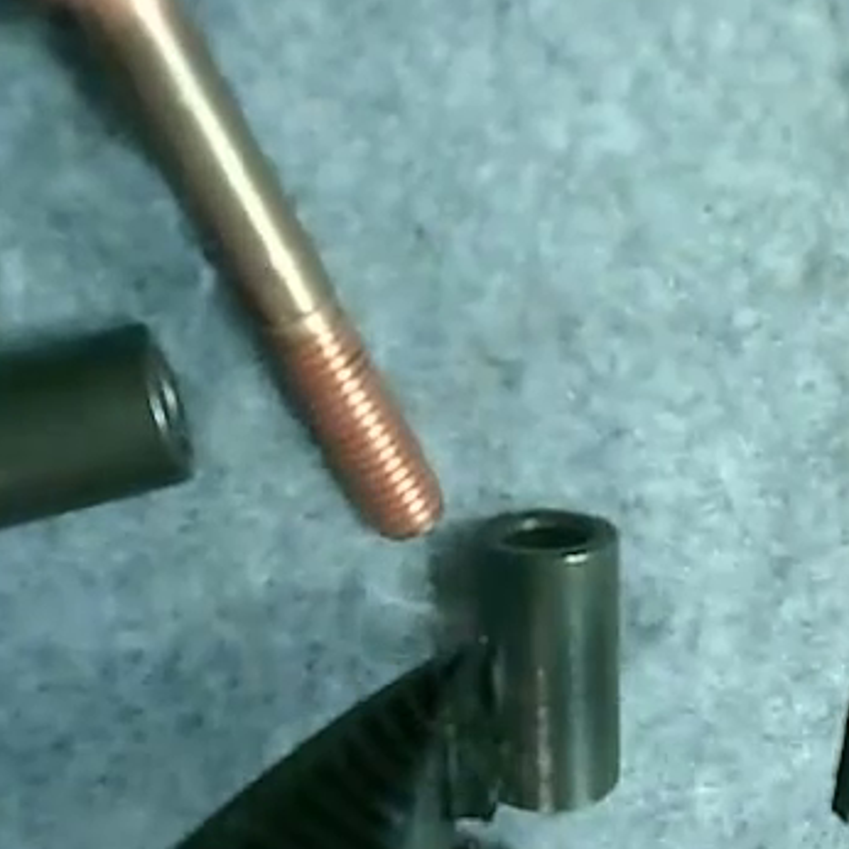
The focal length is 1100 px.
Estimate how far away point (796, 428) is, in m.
0.151
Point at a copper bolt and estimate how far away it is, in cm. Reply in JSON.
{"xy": [226, 175], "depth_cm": 11.2}
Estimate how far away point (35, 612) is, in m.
0.127
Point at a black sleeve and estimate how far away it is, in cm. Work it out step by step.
Pixel: (553, 661)
Edge pixels: (545, 509), (545, 813)
Size in pixels = 813 − 509 = 304 px
Real size ≈ 3.8 cm
Depth = focal length × real size / size in pixels = 1100 × 3.8 / 304 = 13.8 cm
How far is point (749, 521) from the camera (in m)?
0.153
